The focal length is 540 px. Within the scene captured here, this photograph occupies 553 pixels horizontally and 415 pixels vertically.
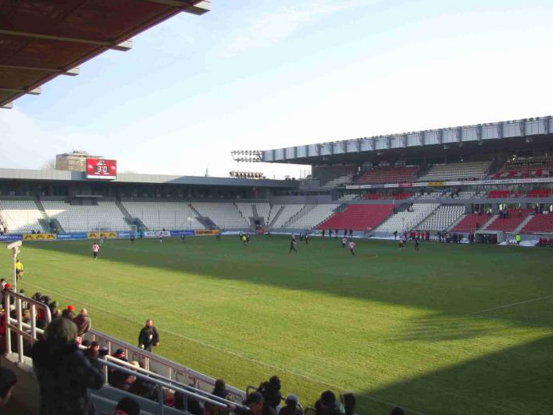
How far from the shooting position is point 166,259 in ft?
123

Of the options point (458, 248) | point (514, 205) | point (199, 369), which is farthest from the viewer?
point (514, 205)

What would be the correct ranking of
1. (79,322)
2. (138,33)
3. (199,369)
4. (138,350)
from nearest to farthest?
(79,322)
(138,33)
(138,350)
(199,369)

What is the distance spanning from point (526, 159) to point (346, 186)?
24415 millimetres

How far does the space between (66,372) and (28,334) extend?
283 centimetres

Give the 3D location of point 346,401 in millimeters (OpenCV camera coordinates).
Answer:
(938, 2585, 7123)

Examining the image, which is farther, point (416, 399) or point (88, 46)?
point (416, 399)

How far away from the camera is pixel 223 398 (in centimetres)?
812

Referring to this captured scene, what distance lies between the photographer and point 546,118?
51264 millimetres

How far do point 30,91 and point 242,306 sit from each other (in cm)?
1143

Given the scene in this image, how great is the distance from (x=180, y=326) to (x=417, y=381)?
8.10m

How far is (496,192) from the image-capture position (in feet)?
197

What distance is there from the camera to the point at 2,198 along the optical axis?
64451mm

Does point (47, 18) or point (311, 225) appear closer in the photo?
point (47, 18)

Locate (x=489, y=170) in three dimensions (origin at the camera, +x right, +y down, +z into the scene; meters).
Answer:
(25.39, -4.46, 63.36)

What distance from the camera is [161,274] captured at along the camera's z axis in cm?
2877

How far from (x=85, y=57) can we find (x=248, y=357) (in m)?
8.01

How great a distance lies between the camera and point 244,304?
797 inches

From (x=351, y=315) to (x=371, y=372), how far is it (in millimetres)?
6219

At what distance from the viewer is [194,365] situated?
12.6 meters

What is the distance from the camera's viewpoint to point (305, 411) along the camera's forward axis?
25.4 feet

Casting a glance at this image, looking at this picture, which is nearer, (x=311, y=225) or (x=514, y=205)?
(x=514, y=205)

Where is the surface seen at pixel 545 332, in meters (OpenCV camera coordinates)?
(8.03, 3.73, 15.82)
